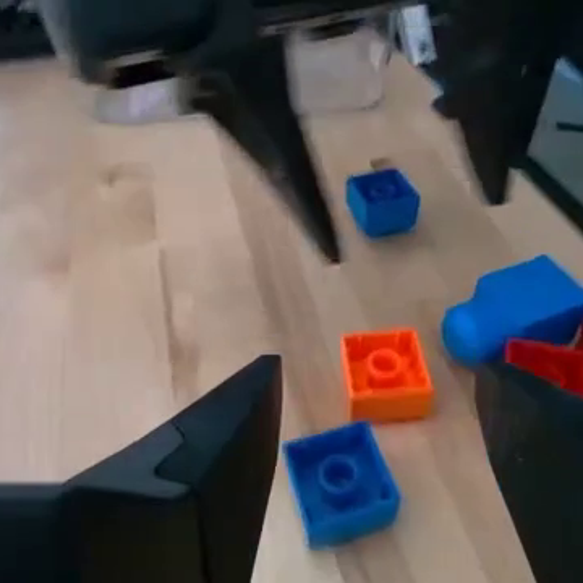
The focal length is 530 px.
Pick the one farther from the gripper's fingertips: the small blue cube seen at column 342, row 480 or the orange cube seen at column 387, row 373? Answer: The orange cube
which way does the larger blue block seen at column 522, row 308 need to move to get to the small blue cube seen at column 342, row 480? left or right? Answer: Left
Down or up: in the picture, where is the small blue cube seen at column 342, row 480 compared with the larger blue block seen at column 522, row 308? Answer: Down
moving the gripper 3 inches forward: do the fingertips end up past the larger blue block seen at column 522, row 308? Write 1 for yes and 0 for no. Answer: 0
